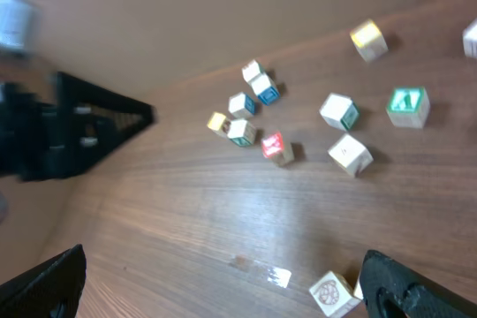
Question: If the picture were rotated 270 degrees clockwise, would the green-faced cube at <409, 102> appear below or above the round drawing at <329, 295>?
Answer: above

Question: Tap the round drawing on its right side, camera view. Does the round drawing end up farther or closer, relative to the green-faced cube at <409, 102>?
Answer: farther

